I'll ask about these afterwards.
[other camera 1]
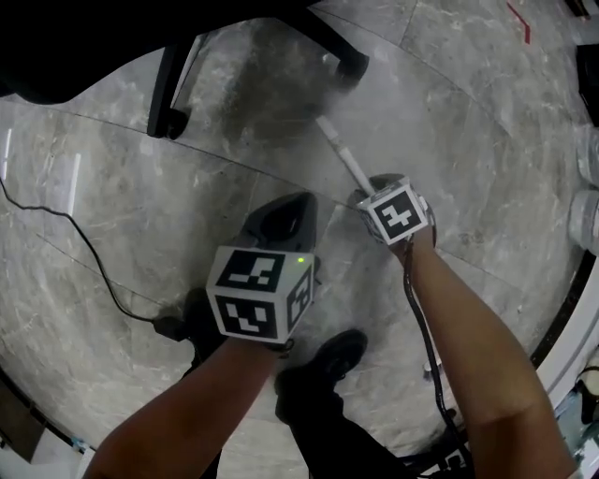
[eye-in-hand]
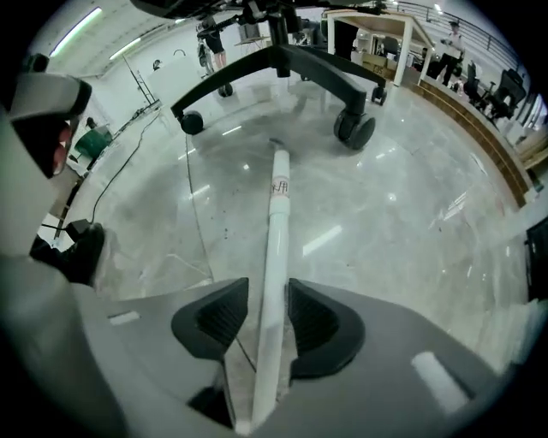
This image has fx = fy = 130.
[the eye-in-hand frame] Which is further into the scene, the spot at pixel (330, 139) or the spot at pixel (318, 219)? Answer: spot at pixel (330, 139)
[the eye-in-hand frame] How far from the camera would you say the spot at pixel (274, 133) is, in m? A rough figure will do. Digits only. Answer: 0.25
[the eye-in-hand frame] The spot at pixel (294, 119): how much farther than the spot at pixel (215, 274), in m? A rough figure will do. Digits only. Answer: 0.12
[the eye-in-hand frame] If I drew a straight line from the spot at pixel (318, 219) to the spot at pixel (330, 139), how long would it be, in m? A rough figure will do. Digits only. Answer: 0.18
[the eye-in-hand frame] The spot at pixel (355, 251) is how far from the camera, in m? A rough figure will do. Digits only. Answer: 0.13
